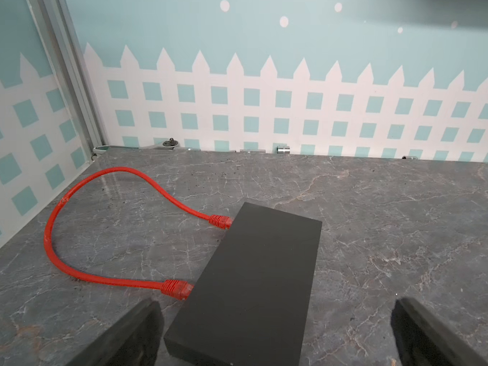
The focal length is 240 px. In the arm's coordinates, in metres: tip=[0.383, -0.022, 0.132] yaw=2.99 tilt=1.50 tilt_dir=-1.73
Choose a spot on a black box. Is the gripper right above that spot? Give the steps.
Black box: at (235, 331)
Where the gripper would land: below the image
Offset right in the image ≈ -0.022 m
Offset up in the image ≈ 0.047 m
Image right, in the arm's axes = (cos(yaw), sin(yaw)) = (cos(2.99), sin(2.99)) = (-0.989, 0.151)
Image up, in the arm's axes = (-sin(yaw), cos(yaw)) = (-0.151, -0.989)
Move = offset right × image right + offset up × image up = -0.022 × (-0.989, 0.151) + 0.047 × (-0.151, -0.989) = (0.015, -0.050) m
New position = tip + move = (0.383, -0.022) + (0.015, -0.050) = (0.398, -0.072) m
Distance to move = √(0.015² + (-0.050)²) = 0.052 m
Lined up (within 0.02 m)? 0.052 ≥ 0.02, so no
